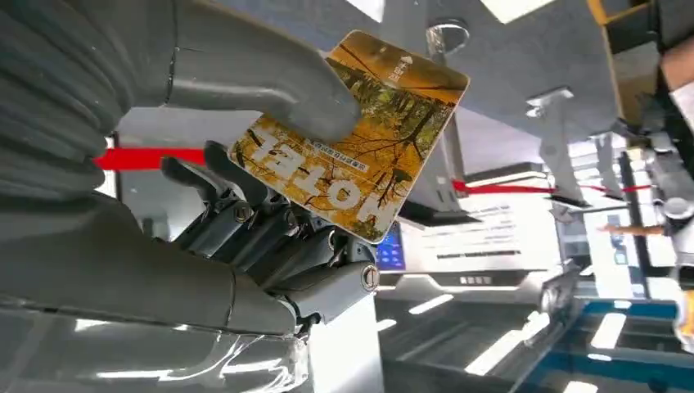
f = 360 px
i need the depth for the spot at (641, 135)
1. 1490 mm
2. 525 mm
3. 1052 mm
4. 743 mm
1.
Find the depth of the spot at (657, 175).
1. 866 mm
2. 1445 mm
2.
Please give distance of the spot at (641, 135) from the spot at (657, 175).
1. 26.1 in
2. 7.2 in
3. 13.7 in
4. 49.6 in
2.
